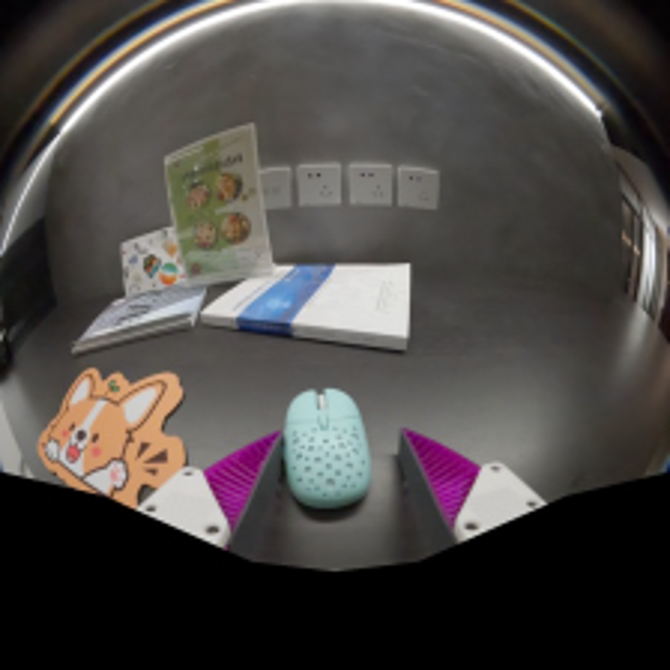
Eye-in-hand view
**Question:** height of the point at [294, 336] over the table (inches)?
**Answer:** ~0.0 in

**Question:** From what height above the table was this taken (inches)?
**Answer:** ~7.0 in

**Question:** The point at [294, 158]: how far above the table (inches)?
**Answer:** ~10.0 in

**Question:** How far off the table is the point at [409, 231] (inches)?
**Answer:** ~3.6 in

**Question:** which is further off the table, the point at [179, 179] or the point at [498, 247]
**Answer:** the point at [179, 179]

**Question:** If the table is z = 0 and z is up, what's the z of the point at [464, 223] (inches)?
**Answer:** ~4.7 in

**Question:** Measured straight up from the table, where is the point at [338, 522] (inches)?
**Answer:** ~0.0 in

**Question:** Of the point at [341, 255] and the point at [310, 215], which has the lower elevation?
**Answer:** the point at [341, 255]

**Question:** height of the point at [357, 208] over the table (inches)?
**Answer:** ~5.5 in

